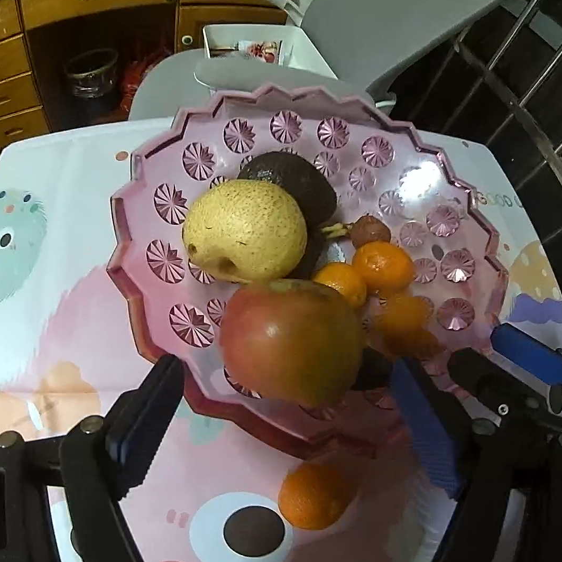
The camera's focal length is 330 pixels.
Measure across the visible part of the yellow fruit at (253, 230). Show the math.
True span ≈ 7.0 cm
Opposite edges: (182, 230), (306, 230)
Span in pixels = 306 − 182 = 124 px
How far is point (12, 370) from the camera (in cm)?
17.0
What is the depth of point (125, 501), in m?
0.156
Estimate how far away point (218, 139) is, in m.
0.232
